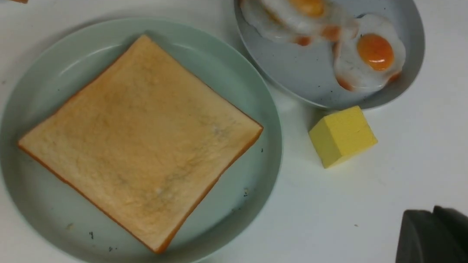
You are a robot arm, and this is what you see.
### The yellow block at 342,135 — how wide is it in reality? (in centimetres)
For the yellow block at 342,135, the width is 4.7 cm.

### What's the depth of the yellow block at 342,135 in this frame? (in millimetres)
The yellow block at 342,135 has a depth from the camera of 301 mm.

